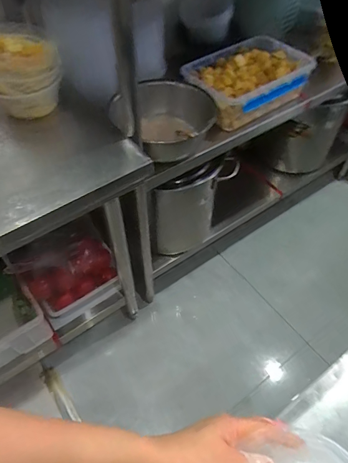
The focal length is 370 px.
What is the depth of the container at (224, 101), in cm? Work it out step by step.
Edges: (217, 107), (312, 57)
Physical size ≈ 32.4 cm
Apparent size = √((312 − 217)² + (107 − 57)²) = 107 px
Distance = focal length × physical size ÷ apparent size = 370 × 32.4 ÷ 107 = 112.0 cm
